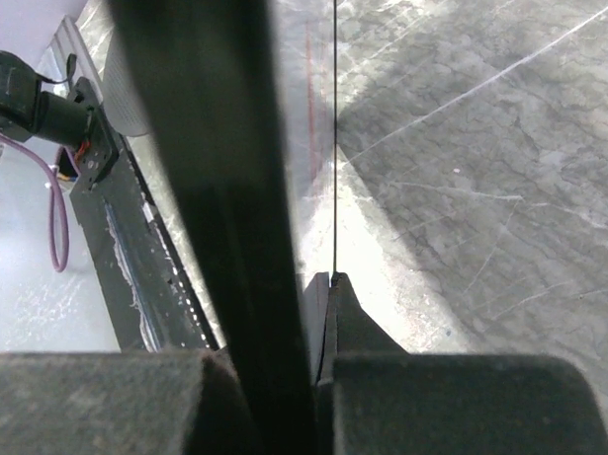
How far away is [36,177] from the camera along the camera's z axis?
29.17 inches

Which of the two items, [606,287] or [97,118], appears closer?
[606,287]

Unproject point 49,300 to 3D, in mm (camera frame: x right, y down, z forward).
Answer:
(-349, 101, 621)

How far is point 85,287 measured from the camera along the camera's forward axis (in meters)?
0.56

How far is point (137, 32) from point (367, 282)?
28.3cm

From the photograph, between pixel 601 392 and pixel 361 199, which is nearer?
pixel 601 392

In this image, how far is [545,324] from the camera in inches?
9.00

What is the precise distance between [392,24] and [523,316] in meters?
0.24

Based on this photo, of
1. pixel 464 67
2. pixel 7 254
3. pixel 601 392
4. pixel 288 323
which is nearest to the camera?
pixel 288 323

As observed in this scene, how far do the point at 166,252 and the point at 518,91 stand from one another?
1.206 feet

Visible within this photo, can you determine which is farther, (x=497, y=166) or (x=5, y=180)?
(x=5, y=180)

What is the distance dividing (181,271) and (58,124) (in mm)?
301

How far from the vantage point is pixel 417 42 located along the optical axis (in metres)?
0.32

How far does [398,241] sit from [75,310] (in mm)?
457

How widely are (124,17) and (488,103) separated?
28.1cm

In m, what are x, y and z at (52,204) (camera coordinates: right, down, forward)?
(-0.371, -0.034, 0.669)

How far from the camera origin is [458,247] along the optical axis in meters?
0.27

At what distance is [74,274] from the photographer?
23.09 inches

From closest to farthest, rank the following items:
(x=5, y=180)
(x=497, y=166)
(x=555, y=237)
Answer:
(x=555, y=237) → (x=497, y=166) → (x=5, y=180)

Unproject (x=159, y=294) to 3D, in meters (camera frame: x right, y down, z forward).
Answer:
(-0.149, 0.070, 0.460)

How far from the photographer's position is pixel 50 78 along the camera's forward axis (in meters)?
0.75

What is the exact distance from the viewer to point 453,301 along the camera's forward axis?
0.27 meters

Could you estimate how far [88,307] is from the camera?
21.56 inches
